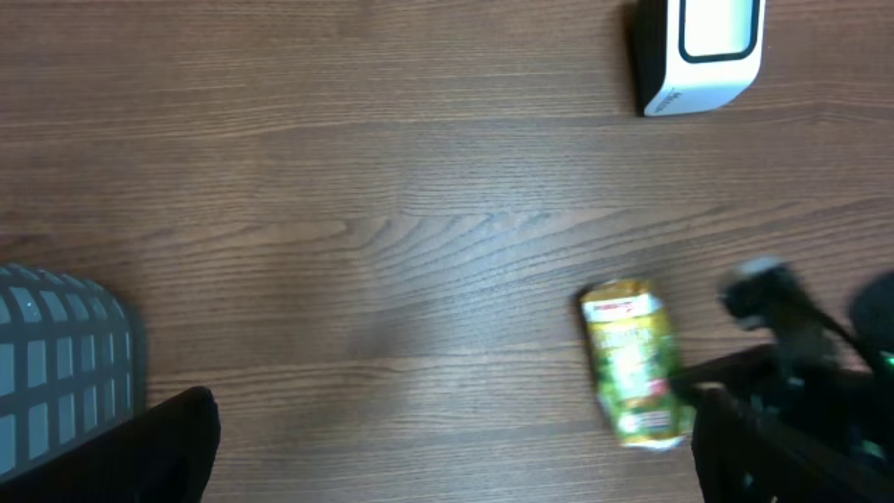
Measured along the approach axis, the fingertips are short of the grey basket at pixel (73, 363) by 5.9 inches.
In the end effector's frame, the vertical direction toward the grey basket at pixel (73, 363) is down.
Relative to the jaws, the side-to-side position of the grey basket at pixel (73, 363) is 9.3 inches left.
